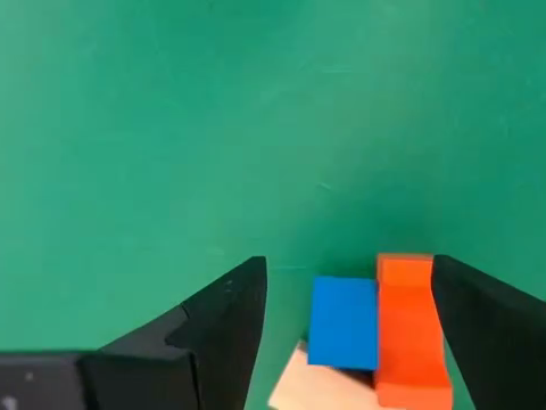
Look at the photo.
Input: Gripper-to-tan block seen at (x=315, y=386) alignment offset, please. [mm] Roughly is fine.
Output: Correction is 11 mm to the left and 74 mm down.
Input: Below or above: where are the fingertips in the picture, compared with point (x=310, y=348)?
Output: The fingertips appear above point (x=310, y=348) in the picture.
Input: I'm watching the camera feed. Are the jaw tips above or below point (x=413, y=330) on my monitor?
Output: In the image, the jaw tips are above point (x=413, y=330).
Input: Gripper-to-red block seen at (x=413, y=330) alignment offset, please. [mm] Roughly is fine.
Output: Correction is 31 mm to the right and 49 mm down.
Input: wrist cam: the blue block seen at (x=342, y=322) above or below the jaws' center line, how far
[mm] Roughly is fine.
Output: It's 44 mm down.
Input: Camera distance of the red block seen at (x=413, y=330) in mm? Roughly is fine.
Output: Around 159 mm.
